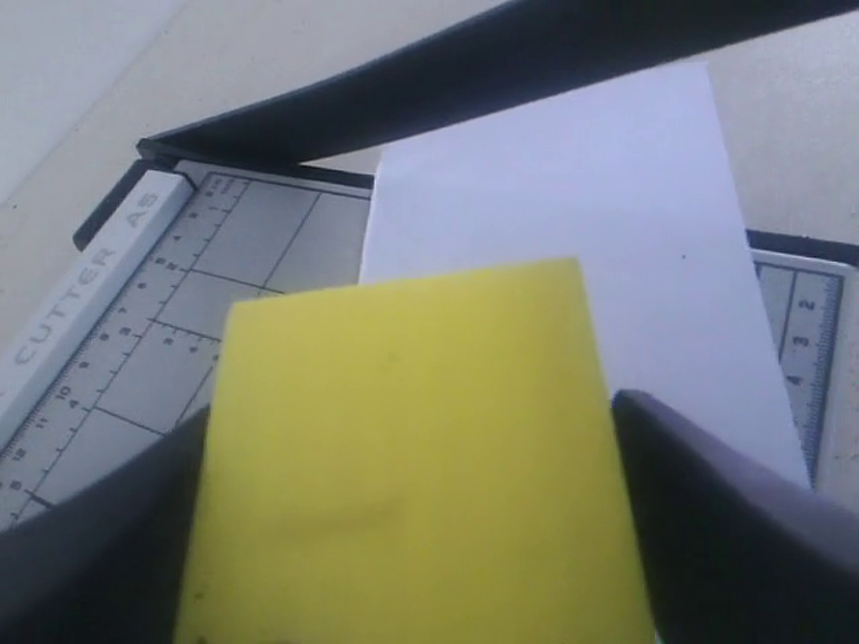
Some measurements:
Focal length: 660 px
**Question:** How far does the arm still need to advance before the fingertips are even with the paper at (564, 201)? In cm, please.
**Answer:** Around 8.7 centimeters.

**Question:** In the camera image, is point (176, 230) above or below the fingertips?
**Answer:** Above.

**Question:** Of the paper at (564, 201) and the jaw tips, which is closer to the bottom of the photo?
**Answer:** The jaw tips.

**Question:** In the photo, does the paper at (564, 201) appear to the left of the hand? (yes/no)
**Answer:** No.

